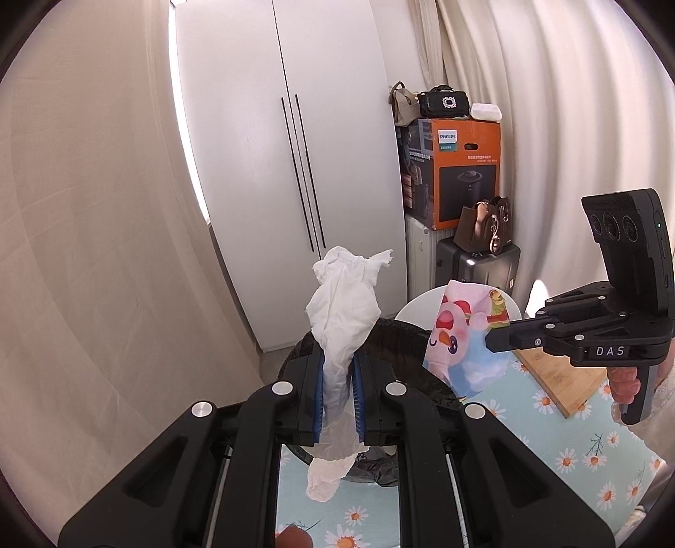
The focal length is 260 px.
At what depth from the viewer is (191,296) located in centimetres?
78.5

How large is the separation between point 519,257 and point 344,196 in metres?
0.96

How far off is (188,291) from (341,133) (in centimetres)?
95.5

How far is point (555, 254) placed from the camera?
844 millimetres

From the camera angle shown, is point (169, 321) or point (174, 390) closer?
point (174, 390)

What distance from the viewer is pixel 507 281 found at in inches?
43.98

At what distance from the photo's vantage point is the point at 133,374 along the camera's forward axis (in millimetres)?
382

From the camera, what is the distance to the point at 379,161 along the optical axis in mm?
1212

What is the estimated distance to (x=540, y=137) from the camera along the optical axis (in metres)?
0.74

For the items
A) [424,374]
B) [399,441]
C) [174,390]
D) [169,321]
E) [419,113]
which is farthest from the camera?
[419,113]

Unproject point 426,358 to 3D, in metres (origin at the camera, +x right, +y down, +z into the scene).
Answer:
(0.079, 0.073, 0.209)

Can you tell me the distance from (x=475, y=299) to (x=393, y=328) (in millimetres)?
218

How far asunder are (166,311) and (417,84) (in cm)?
162.0

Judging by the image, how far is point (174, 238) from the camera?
0.74 metres

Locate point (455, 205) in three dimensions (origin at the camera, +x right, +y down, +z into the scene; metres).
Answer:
(0.567, -0.326, 1.117)

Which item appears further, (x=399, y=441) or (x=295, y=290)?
(x=295, y=290)

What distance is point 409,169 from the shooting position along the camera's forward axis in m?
1.22

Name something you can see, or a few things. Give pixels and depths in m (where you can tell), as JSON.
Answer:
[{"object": "black-lined trash bin", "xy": [404, 342], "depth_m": 0.392}, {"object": "wooden cutting board", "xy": [557, 379]}, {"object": "light blue daisy cloth", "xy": [569, 447]}, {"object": "crumpled white tissue", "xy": [343, 307], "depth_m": 0.104}]
